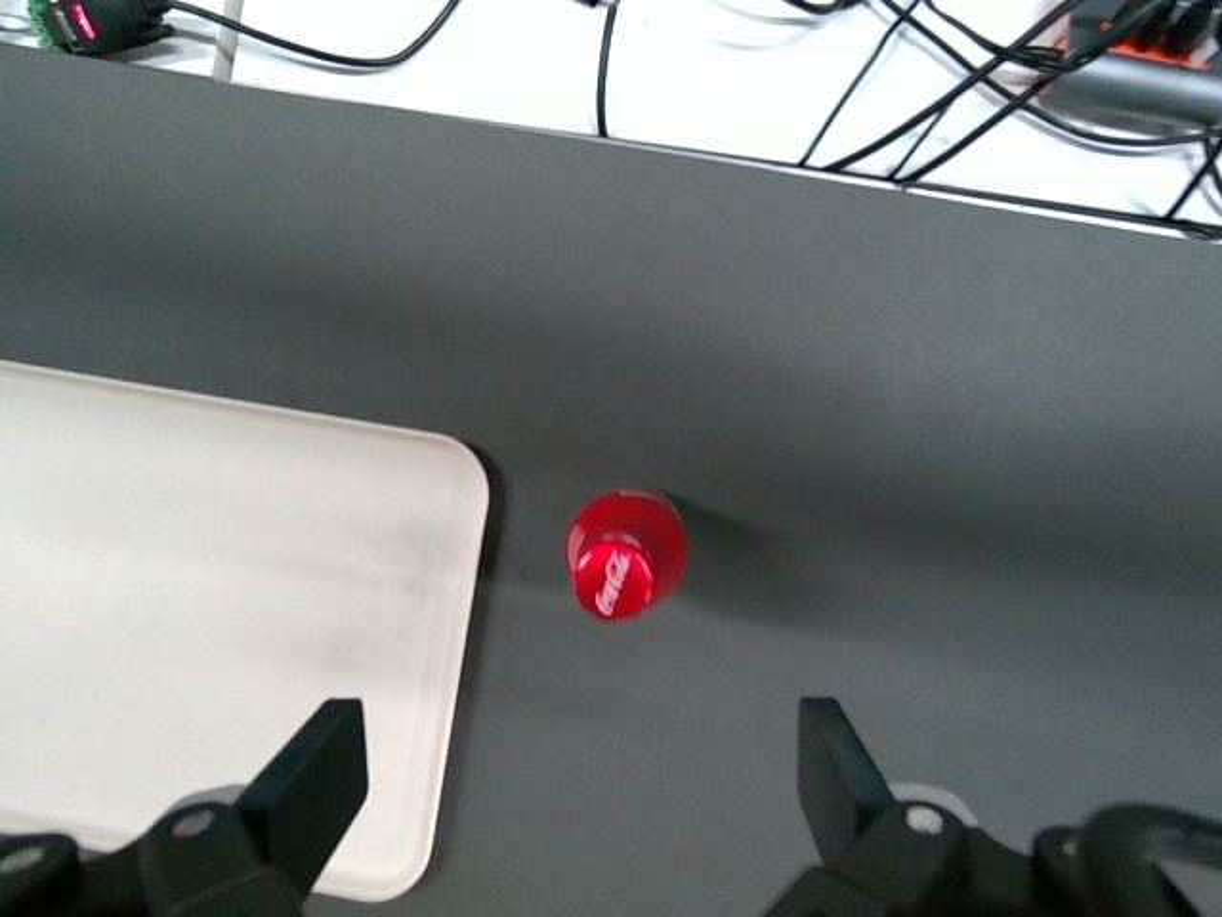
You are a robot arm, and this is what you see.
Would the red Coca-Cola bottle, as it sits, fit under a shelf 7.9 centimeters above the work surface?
Nope.
